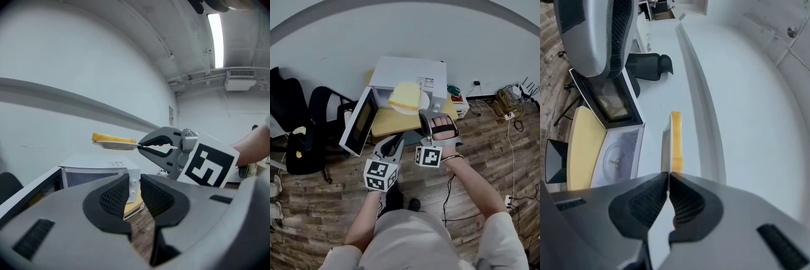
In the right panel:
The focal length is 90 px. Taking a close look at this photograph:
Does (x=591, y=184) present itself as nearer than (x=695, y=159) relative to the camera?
Yes

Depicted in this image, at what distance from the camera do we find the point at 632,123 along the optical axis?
447mm

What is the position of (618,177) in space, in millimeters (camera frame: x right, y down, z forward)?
(-338, 261, 486)

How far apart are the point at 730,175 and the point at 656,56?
1.58 m

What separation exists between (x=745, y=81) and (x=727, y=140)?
79.1cm

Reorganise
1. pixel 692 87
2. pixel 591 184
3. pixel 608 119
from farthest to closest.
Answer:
pixel 692 87 > pixel 608 119 > pixel 591 184

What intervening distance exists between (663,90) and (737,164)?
1.09 metres

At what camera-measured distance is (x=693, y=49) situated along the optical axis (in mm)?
1044

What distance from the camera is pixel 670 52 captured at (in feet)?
4.04

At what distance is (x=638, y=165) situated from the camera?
354 mm

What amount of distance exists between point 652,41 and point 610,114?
211.0 cm

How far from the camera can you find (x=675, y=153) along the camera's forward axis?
13.2 centimetres

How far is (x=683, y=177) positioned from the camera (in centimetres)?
9.8

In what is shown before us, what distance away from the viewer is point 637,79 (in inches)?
44.18

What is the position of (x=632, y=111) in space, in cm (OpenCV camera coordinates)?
(-19.8, -10.8, 39.7)

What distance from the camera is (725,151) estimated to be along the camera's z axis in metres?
0.72

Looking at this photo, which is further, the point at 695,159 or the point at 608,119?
the point at 695,159

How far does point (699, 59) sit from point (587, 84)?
1.25 metres

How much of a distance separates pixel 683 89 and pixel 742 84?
70.5 cm

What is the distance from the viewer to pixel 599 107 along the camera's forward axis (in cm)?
36.7

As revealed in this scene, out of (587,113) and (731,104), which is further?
(731,104)

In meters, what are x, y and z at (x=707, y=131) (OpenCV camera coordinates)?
(0.334, -0.035, 0.928)

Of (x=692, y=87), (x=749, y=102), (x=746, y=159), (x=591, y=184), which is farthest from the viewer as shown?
(x=692, y=87)
